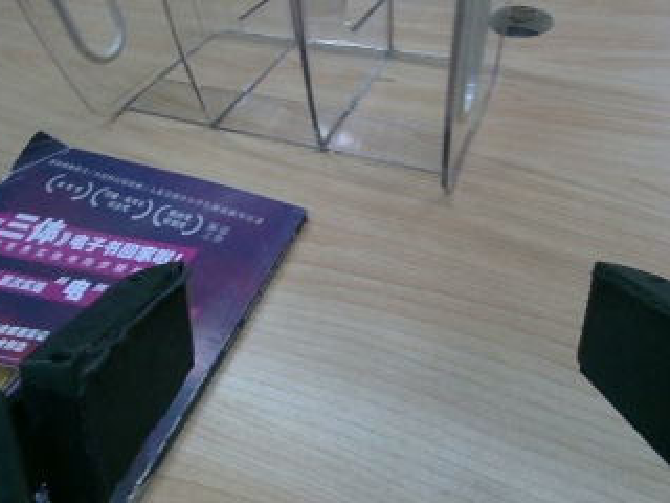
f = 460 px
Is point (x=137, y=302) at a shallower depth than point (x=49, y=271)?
yes
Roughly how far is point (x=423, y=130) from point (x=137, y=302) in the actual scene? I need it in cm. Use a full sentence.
The direct distance between point (x=423, y=130) and point (x=137, y=302) works out to 23.2 cm.
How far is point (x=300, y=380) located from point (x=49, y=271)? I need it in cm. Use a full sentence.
The straight-line distance between point (x=300, y=380) and point (x=49, y=271) is 14.1 cm.
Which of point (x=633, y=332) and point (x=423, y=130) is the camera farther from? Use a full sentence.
Of point (x=633, y=332) and point (x=423, y=130), the one sitting further away is point (x=423, y=130).
